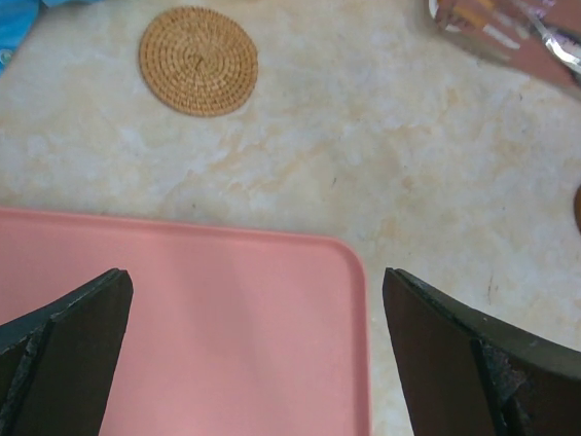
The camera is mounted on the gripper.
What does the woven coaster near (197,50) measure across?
Probably around 96 millimetres.
